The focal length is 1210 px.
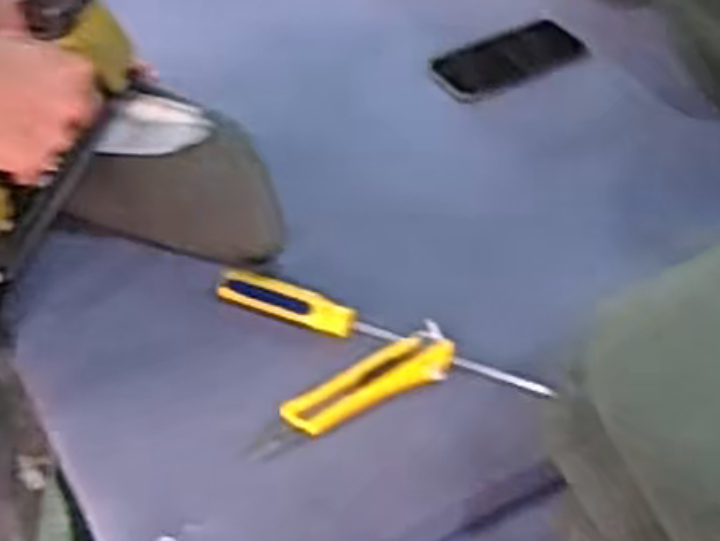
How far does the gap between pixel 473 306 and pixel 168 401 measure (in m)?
0.254

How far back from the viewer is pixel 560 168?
1.066 m

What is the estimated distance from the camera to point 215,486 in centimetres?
89.1

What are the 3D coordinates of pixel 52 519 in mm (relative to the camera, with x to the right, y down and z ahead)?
(-277, 225, 1114)

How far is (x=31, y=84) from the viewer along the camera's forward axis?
31.51 inches

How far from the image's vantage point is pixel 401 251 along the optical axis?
1.026 meters

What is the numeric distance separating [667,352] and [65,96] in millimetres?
429

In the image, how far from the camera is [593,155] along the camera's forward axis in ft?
3.510

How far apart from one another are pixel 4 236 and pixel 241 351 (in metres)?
0.208

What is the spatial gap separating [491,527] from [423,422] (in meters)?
0.095

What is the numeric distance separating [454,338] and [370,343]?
0.067m

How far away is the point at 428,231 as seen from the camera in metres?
1.039

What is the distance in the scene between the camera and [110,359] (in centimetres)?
96.1

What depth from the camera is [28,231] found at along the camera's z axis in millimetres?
898

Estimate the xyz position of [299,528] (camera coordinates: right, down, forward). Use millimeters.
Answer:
(-43, 186, 878)

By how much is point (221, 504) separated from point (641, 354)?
0.360m

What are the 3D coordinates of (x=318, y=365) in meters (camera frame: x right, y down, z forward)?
(-0.032, 0.075, 0.958)

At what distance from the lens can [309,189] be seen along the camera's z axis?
1066 mm
